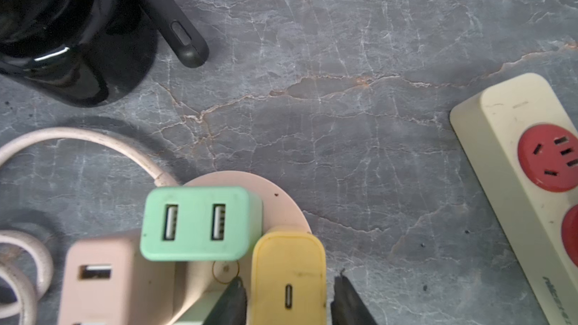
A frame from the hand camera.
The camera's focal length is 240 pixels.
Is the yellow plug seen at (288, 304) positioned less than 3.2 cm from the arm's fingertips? Yes.
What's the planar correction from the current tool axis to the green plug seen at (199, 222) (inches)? 1.3 in to the left, 1.1 in up.
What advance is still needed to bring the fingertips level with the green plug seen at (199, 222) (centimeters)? 0.6 cm.
